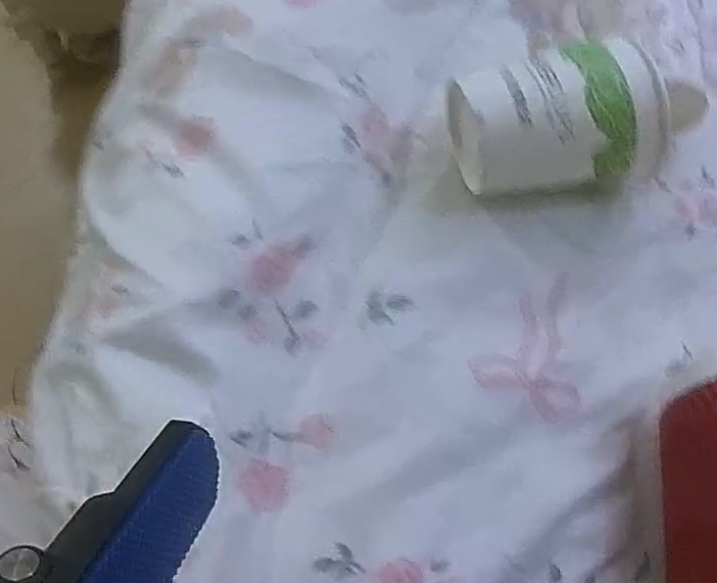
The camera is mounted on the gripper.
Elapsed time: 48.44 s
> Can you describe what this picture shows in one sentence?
A white paper cup with a green band lies on its side on wrinkled white fabric with a pink floral and bow print, with a blue-and-black gripper finger at the lower left and a red object at the right edge.
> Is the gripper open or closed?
Open
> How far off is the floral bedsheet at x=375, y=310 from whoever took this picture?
The camera is 10.0 inches from the floral bedsheet at x=375, y=310.
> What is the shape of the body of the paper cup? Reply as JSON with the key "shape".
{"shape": "tapered cylinder"}
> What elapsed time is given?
48.44 s
